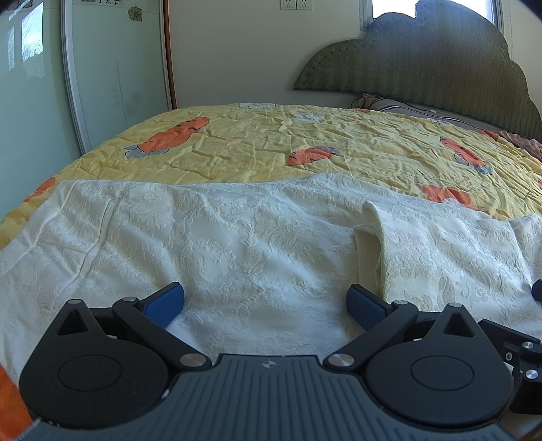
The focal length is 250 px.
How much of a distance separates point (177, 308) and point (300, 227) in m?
0.10

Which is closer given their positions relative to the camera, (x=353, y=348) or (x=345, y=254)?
(x=353, y=348)

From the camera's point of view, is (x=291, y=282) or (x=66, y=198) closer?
(x=291, y=282)

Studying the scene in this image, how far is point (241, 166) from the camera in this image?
0.986 ft

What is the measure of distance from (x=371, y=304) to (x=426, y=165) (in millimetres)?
314

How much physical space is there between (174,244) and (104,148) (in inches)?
14.18

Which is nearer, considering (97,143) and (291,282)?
(291,282)

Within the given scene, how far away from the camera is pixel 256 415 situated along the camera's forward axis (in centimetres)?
4.2

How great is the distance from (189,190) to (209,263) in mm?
76

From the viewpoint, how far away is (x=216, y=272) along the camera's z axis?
0.15 m

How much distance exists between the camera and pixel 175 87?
129.8cm

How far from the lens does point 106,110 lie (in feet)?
2.58

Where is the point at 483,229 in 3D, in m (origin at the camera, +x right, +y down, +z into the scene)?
(0.196, 0.002, 0.166)

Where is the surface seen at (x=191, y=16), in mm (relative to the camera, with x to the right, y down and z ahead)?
(-439, -1213, 1021)

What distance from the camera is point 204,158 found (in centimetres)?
32.0

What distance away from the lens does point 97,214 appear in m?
0.18

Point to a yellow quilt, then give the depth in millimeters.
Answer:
(257,159), 313 millimeters

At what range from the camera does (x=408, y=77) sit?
3.540 feet
